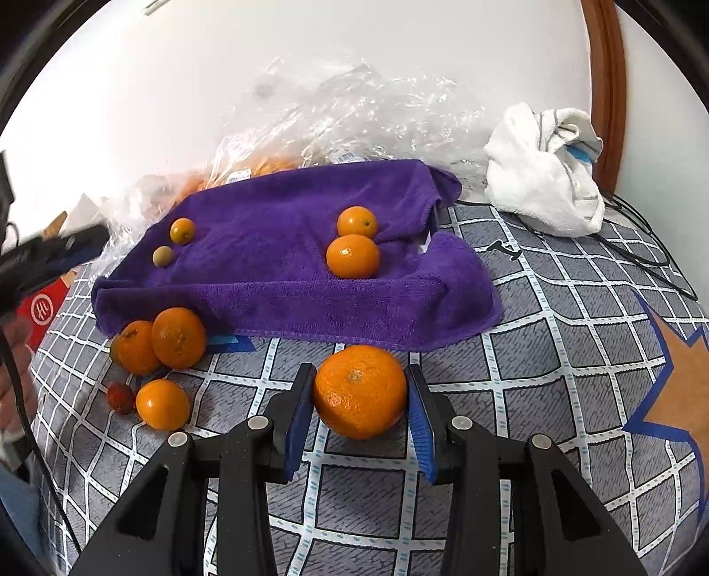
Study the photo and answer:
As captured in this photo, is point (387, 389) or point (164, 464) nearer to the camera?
point (164, 464)

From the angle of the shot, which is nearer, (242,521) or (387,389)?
(242,521)

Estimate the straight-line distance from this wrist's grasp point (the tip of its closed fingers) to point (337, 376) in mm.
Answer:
31

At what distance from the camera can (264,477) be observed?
0.062m

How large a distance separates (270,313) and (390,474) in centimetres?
11.0

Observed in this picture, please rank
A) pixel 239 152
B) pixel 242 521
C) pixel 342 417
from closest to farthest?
pixel 242 521, pixel 342 417, pixel 239 152

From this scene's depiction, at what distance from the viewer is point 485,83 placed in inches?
11.90

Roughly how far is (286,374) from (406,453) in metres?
0.080

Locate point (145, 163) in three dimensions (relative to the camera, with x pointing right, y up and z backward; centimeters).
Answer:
(-49.3, 31.7, -41.9)

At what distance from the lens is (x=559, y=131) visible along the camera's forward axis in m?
0.185

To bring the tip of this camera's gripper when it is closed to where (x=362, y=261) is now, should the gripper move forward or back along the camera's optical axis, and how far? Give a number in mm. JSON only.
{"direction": "forward", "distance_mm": 44}

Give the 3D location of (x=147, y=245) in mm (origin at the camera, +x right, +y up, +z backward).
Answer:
(-259, 68, -252)

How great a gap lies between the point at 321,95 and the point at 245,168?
16.5cm

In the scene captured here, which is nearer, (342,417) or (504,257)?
(342,417)

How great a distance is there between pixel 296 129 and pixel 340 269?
318mm

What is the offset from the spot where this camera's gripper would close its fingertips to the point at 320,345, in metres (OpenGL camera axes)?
(-0.025, 0.010, -0.030)

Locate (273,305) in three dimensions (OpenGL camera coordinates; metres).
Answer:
(-0.050, -0.002, -0.153)

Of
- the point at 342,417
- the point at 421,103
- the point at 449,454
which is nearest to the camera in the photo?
the point at 449,454

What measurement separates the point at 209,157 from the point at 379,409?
19.46 inches

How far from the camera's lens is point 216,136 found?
1.223 feet

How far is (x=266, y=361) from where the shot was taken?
0.157 meters

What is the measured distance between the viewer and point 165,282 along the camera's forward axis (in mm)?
229

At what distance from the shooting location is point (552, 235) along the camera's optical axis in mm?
207

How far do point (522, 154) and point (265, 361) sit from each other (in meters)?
0.271

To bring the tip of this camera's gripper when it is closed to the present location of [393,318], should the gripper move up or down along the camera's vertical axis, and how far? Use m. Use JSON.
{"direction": "up", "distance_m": 0.028}

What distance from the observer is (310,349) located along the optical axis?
6.23 inches

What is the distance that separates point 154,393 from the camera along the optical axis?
117 mm
